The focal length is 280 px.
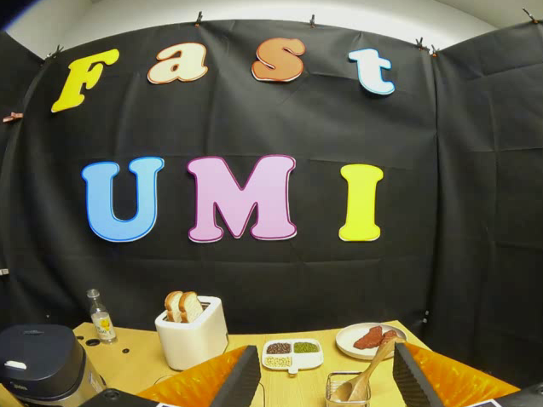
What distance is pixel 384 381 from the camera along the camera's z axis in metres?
0.444

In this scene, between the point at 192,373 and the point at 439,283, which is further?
the point at 439,283

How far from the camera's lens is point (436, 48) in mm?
1233

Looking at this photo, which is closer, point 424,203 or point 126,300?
point 126,300

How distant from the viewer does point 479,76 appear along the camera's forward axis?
0.874m

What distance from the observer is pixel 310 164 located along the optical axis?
3.130 feet

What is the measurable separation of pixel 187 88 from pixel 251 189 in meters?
0.499

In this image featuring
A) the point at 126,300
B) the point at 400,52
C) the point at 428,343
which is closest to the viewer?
the point at 126,300

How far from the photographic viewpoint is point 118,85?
844 mm

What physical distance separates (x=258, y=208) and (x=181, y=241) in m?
0.283

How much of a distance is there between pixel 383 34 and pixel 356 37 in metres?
0.256

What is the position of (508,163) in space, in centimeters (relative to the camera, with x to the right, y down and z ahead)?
(87.3, -20.6, 73.8)

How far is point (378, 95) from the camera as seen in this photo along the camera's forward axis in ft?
3.440

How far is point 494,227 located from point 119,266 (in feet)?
4.442

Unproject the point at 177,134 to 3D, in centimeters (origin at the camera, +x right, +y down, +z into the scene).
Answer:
(-32.8, -27.0, 87.6)

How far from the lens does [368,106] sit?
103.0cm

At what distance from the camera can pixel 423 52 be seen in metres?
1.149

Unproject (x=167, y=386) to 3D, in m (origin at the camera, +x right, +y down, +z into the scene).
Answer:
(-0.051, 0.086, 0.087)

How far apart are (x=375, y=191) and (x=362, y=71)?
2.030ft

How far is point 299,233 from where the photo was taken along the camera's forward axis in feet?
3.036

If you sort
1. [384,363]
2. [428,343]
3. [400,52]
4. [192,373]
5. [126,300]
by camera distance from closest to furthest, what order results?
[192,373]
[384,363]
[126,300]
[428,343]
[400,52]

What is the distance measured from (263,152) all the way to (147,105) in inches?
19.14
